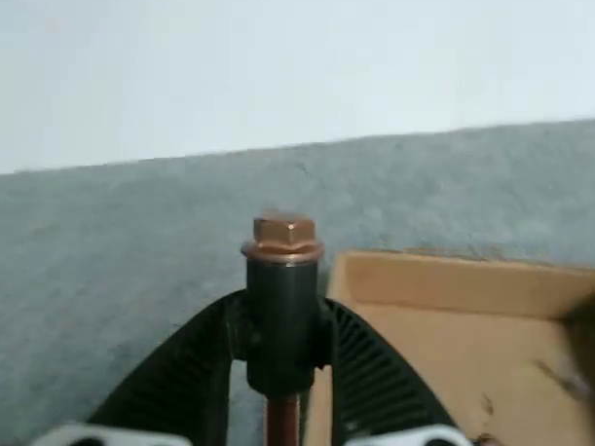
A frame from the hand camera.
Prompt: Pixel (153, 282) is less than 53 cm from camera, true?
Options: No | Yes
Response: Yes

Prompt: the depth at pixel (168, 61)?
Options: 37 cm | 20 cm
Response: 37 cm

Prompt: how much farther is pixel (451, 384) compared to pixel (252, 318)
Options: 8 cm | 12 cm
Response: 12 cm

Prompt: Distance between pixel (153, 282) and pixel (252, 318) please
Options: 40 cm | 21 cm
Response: 21 cm

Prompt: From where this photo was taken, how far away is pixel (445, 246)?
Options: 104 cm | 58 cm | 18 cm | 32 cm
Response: 32 cm

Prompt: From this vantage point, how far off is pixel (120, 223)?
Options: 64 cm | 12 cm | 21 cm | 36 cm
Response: 36 cm

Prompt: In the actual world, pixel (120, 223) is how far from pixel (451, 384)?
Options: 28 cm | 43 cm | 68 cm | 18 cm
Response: 28 cm

